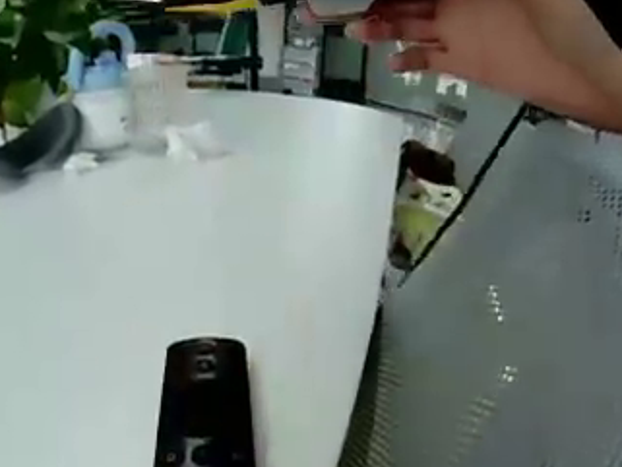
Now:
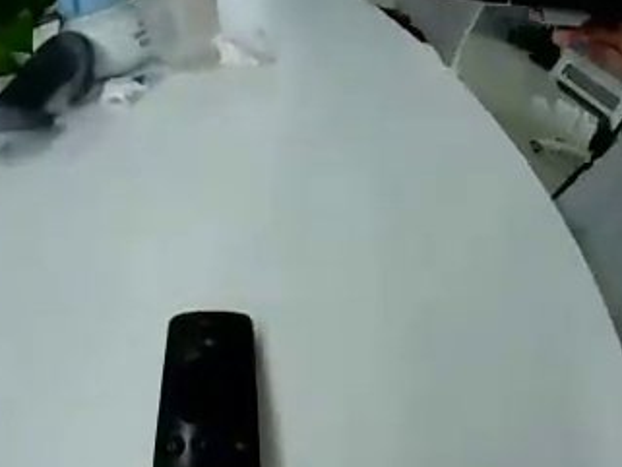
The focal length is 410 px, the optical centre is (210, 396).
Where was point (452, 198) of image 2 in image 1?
[224, 274]
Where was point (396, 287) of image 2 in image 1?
[78, 330]
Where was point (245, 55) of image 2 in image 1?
[187, 149]
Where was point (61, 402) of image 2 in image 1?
out of view
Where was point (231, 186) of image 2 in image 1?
[55, 245]
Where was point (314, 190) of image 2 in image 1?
[102, 256]
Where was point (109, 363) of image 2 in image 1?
out of view
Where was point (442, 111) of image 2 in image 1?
[324, 210]
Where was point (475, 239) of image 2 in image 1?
[206, 308]
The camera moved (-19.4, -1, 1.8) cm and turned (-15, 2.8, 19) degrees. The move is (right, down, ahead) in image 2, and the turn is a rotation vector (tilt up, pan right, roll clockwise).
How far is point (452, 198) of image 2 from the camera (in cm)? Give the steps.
In image 1: (224, 274)
Lens distortion: too large to triangulate
Depth ~ 20.7 cm
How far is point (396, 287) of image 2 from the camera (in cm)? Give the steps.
In image 1: (78, 330)
Lens distortion: too large to triangulate
Depth ~ 18.5 cm
